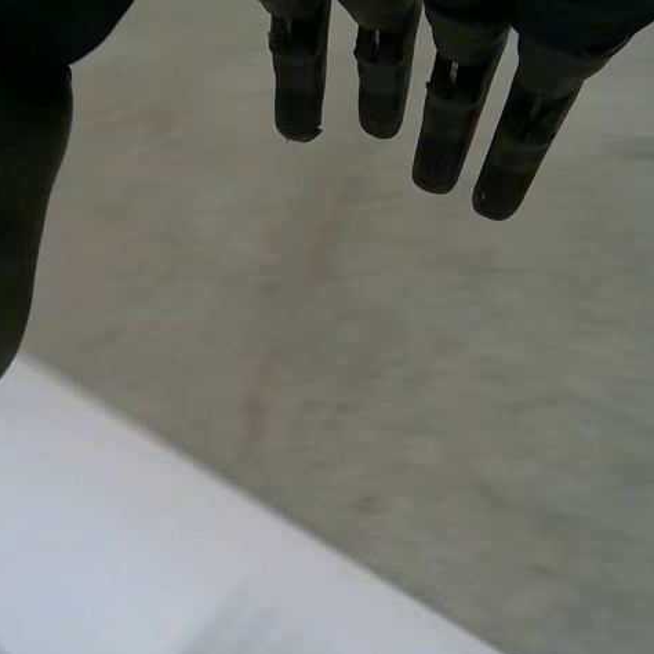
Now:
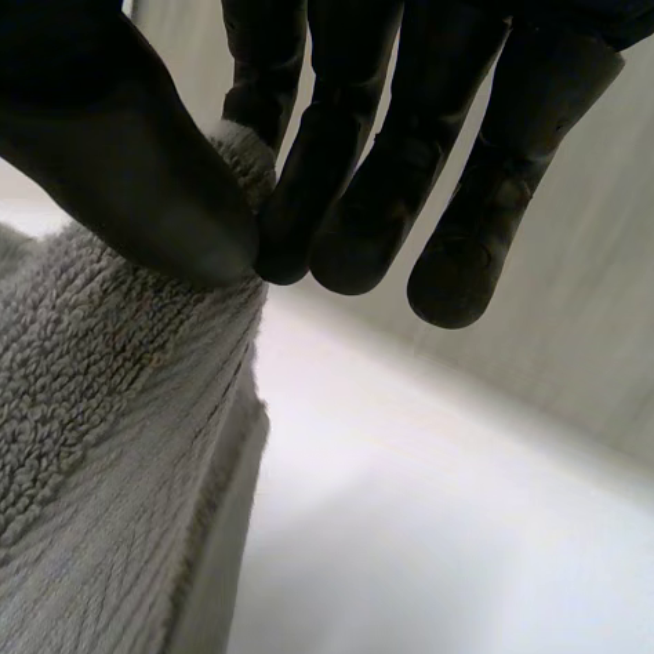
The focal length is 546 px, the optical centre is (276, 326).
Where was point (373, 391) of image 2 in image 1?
[178, 484]
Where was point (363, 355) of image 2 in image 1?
[171, 451]
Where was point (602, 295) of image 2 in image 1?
[346, 415]
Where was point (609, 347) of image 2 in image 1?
[350, 452]
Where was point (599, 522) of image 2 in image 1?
[338, 584]
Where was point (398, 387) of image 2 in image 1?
[198, 480]
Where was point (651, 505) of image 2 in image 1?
[375, 568]
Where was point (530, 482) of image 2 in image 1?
[293, 556]
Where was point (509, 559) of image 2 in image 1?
[272, 617]
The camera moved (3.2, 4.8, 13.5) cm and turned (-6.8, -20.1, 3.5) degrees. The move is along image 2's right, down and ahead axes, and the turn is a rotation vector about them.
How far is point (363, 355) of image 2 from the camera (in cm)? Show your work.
Match in image 1: (171, 451)
Lens distortion: small
Without the rotation = (171, 451) rotated by (6.8, 20.1, -3.5) degrees = (371, 384)
Disparity in y = 384 - 355 = 29 px
Pixels from centre = 384 - 326 = 58 px
Depth = (focal length * move down - pixels from centre * move ahead) / disparity = (546 * 4.8 - 58 * 13.5) / 29 = (2620.8 - 783) / 29 = 1837.8 / 29 = 63.4 cm
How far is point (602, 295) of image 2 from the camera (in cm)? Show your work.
Match in image 1: (346, 415)
Lens distortion: small
Without the rotation = (346, 415) rotated by (6.8, 20.1, -3.5) degrees = (561, 344)
Disparity in y = 344 - 295 = 49 px
Pixels from centre = 344 - 326 = 18 px
Depth = (focal length * move down - pixels from centre * move ahead) / disparity = (546 * 4.8 - 18 * 13.5) / 49 = (2620.8 - 243) / 49 = 2377.8 / 49 = 48.5 cm
